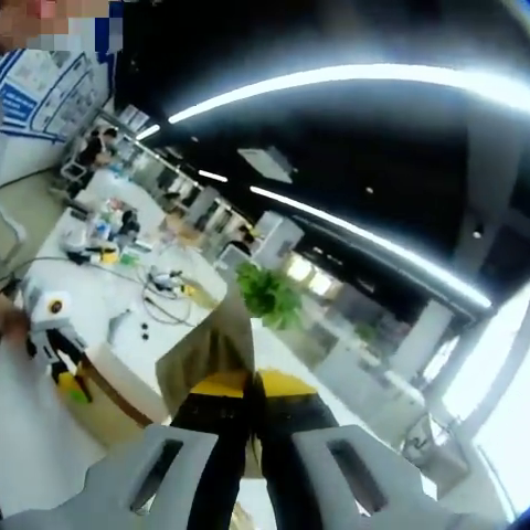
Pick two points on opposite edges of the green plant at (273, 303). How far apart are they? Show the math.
Real span ≈ 28.3 cm
Edges: (259, 267), (283, 328)
Span in pixels = √((283 − 259)² + (328 − 267)²) = 66 px
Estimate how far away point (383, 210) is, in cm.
324.6
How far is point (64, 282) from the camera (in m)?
0.477
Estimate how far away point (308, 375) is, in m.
1.024
